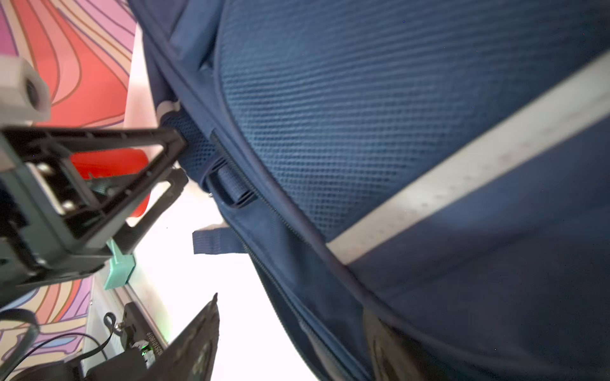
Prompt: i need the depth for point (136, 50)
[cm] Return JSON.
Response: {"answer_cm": 37.3}

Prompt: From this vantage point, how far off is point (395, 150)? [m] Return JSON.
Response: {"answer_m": 0.061}

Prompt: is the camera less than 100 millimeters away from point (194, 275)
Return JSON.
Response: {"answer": false}

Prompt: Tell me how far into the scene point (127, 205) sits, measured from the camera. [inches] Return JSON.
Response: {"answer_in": 4.9}

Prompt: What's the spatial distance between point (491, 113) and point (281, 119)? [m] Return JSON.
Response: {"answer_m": 0.057}

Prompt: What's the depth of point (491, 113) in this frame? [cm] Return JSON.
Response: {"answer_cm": 5.0}

